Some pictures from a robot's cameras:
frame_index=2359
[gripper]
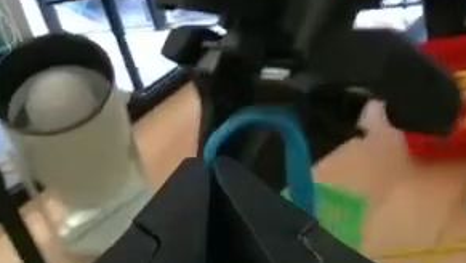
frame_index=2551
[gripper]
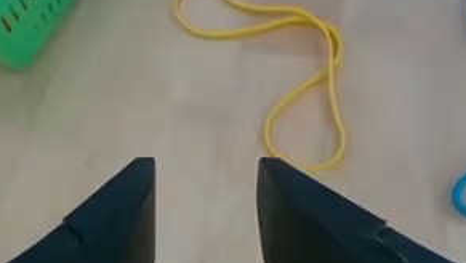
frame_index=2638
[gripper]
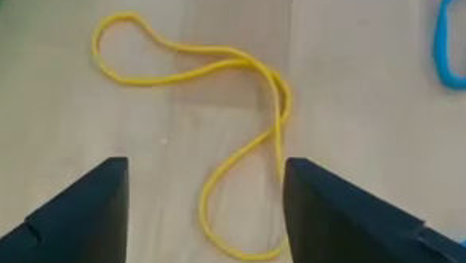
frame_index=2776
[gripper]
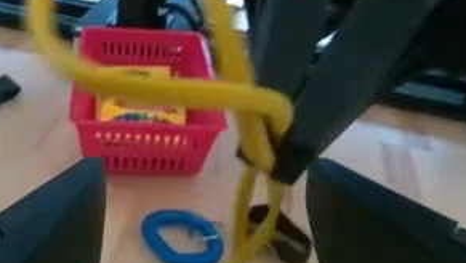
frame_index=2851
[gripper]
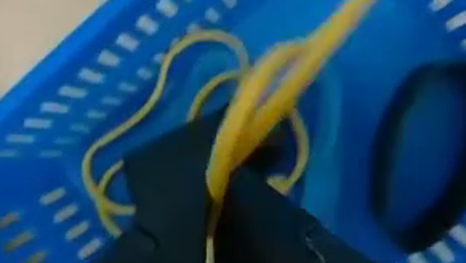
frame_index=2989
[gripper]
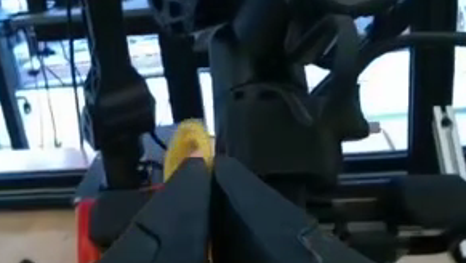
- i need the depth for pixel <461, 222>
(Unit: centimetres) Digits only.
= 26.3
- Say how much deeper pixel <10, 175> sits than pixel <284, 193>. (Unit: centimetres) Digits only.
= 46.2
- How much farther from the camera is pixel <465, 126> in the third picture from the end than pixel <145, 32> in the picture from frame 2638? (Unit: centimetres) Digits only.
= 32.7
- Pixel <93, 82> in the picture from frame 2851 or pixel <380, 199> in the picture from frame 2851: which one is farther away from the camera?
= pixel <380, 199> in the picture from frame 2851
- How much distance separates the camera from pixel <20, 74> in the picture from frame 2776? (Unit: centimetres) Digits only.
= 48.4
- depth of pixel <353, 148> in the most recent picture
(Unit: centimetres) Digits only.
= 71.2
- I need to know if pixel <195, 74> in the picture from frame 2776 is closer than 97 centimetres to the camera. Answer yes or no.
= Yes.
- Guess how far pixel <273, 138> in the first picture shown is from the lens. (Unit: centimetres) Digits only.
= 25.7
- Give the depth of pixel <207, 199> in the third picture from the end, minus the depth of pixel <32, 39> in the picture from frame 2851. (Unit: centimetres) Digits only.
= 21.6
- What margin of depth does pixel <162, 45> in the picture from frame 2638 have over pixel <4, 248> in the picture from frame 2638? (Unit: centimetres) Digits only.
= 16.0
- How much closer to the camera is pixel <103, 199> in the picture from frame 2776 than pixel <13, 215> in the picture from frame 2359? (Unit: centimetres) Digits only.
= 23.2
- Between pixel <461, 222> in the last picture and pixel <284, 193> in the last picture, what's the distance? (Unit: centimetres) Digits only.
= 8.2
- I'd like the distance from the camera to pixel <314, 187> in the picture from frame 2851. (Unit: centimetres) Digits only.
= 16.6
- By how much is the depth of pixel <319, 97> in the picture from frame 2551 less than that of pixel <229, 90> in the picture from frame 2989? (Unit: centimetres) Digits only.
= 5.0
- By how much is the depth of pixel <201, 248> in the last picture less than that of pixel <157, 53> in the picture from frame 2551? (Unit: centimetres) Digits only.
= 19.3
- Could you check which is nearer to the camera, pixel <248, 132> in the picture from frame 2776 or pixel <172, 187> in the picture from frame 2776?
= pixel <248, 132> in the picture from frame 2776
